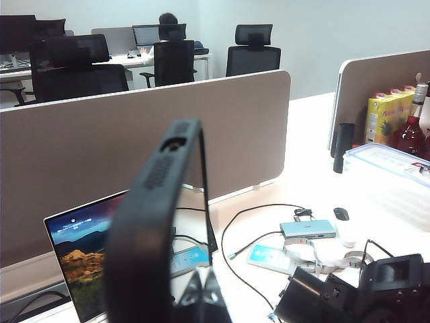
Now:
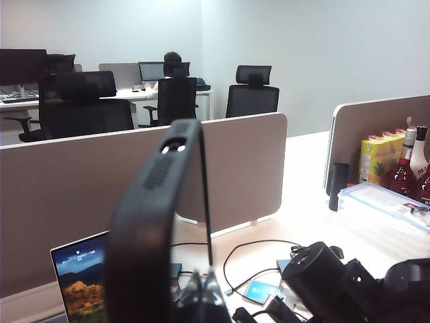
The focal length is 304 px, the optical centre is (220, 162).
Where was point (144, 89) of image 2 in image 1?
[139, 54]
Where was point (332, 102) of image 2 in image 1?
[338, 60]
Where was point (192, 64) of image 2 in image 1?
[188, 26]
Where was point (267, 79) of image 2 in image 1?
[268, 39]
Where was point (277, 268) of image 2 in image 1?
[281, 231]
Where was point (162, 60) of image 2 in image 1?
[157, 22]
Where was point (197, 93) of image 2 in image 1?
[195, 57]
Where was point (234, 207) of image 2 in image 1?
[235, 172]
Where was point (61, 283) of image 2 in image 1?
[58, 252]
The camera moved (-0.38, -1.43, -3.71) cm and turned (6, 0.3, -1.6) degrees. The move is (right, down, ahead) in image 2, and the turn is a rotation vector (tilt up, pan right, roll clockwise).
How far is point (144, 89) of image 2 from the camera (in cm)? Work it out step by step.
Same point in image 1: (139, 54)
Lens distortion: small
With the camera's turn undone = (139, 54) rotated by (-6, -0.3, 1.6) degrees = (142, 86)
Disparity in y = 86 − 89 = -3 px, too small to triangulate
Estimated depth ≈ 422.9 cm
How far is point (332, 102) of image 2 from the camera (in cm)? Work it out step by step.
Same point in image 1: (338, 60)
Lens distortion: small
With the camera's turn undone = (338, 60) rotated by (-6, -0.3, 1.6) degrees = (335, 98)
Disparity in y = 98 − 102 = -4 px, too small to triangulate
Estimated depth ≈ 287.2 cm
